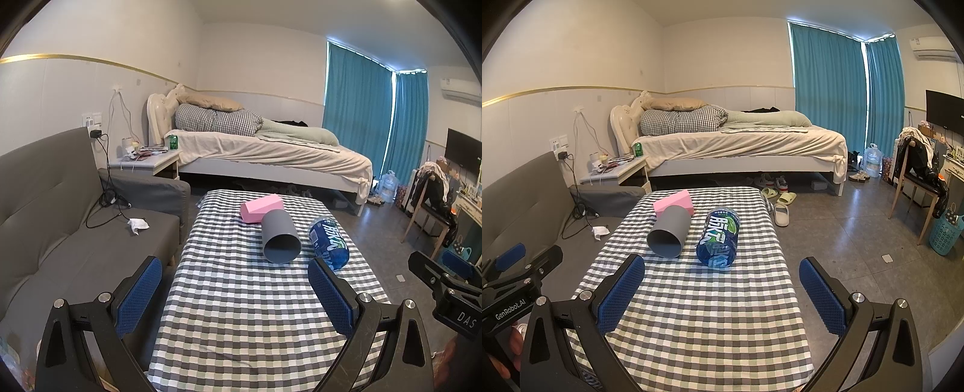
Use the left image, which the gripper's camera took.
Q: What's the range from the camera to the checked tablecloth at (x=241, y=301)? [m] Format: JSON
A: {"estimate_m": 0.254}
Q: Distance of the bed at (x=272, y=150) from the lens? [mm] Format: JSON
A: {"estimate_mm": 1460}
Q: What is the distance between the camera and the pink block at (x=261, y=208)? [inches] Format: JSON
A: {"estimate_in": 17.1}
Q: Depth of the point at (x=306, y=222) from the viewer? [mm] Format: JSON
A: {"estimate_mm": 476}
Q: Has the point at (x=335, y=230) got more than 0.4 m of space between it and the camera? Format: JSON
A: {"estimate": false}
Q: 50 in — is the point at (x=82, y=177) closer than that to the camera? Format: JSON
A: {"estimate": true}
